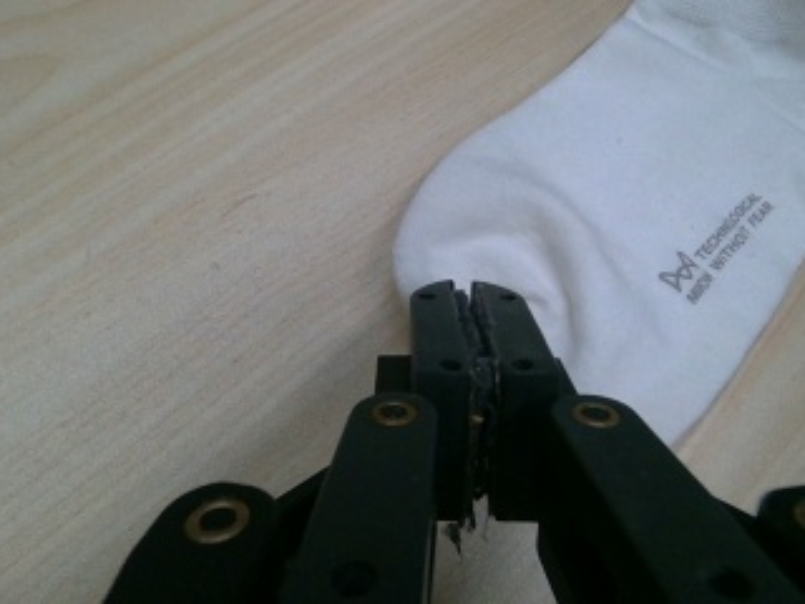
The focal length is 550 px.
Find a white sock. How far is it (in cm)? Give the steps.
Pixel: (637, 202)
Edge pixels: (561, 76), (789, 278)
Size in pixels = sqrt((789 - 561)^2 + (278 - 76)^2) = 305 px
True size ≈ 8.0 cm
Depth = focal length * true size / size in pixels = 550 * 8.0 / 305 = 14.4 cm
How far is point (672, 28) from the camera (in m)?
0.164
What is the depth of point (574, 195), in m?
0.134
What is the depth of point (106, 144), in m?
0.125
